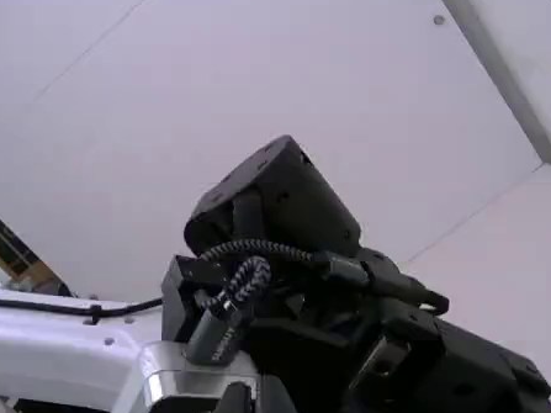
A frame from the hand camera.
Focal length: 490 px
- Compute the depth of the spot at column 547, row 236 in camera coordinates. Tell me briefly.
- The spot at column 547, row 236 is at a depth of 0.689 m.
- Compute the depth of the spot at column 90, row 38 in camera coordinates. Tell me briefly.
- The spot at column 90, row 38 is at a depth of 0.728 m.
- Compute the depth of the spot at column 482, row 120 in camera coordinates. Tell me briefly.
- The spot at column 482, row 120 is at a depth of 0.812 m.
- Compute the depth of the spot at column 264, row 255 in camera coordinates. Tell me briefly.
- The spot at column 264, row 255 is at a depth of 0.200 m.
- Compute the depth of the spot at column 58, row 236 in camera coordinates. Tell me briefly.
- The spot at column 58, row 236 is at a depth of 0.802 m.
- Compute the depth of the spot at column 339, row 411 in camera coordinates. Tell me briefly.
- The spot at column 339, row 411 is at a depth of 0.150 m.
